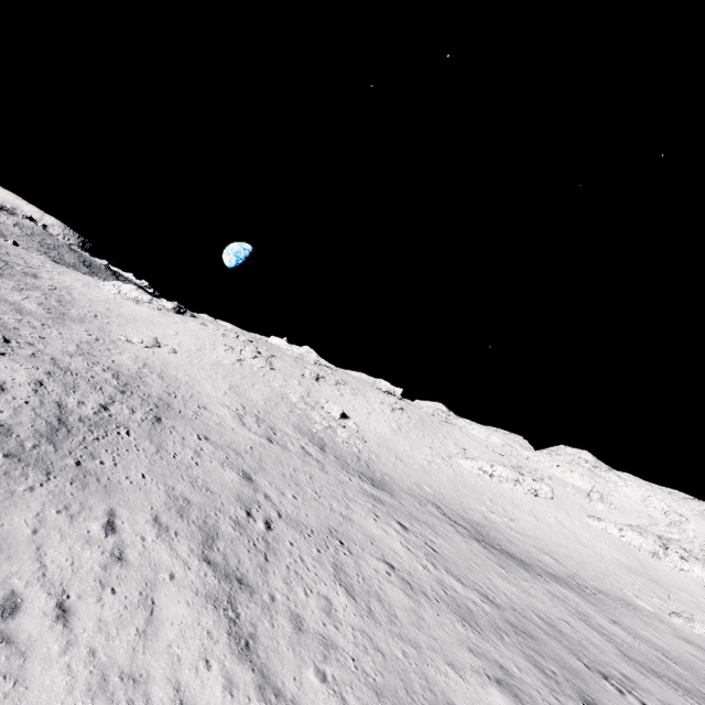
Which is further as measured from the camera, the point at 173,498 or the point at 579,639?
the point at 579,639

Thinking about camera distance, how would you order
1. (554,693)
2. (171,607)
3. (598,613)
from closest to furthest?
(171,607)
(554,693)
(598,613)

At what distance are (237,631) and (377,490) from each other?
1846cm

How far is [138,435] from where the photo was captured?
1753cm

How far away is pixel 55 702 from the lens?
21.8ft

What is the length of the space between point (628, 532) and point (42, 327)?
2419 inches

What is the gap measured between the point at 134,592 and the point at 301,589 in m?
5.45

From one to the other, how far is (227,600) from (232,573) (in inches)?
46.9

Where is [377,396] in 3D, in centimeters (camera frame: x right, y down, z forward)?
(381, 669, 5419)

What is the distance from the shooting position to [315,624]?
11.4 metres

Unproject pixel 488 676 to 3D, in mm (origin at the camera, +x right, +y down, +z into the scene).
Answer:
(4701, 11209, 12180)

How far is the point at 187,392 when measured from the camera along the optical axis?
2942cm

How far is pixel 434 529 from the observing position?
2453cm

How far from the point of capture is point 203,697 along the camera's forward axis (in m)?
7.89

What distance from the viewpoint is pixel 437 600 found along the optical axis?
15.4 meters

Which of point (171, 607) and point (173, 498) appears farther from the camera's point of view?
point (173, 498)

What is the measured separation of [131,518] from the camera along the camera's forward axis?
39.6ft

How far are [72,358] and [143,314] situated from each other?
88.1 feet

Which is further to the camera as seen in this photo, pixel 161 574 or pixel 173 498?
pixel 173 498

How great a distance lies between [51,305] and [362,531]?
3775 centimetres

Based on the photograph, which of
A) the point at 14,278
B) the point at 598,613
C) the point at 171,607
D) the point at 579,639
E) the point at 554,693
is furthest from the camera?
the point at 14,278

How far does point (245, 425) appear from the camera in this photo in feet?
90.6

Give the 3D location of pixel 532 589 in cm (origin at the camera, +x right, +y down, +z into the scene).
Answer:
(1099, 1449, 2152)
